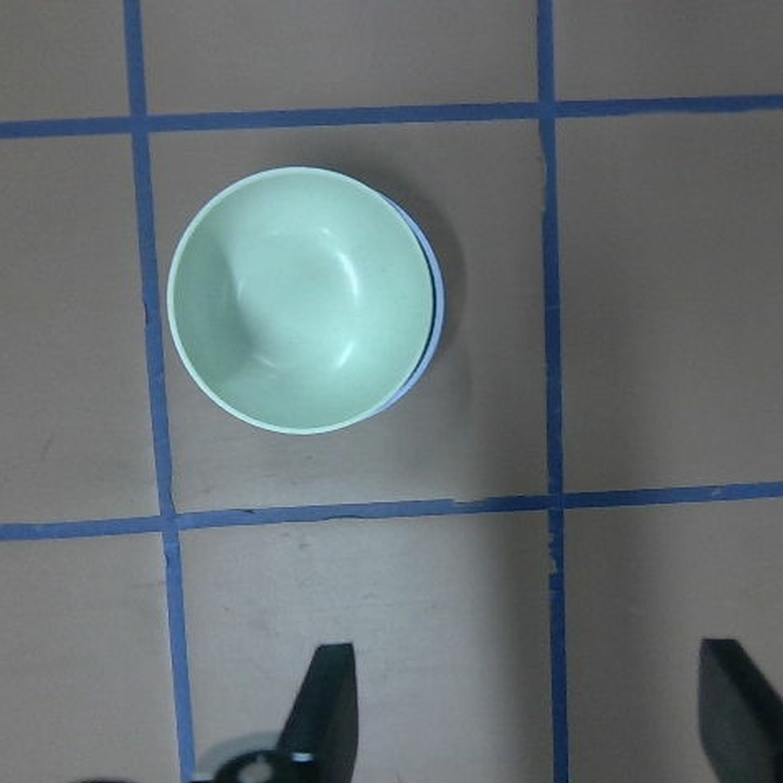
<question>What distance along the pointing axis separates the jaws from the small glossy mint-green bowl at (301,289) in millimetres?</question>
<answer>300 mm</answer>
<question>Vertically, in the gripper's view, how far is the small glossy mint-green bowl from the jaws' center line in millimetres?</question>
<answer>up by 88 mm</answer>
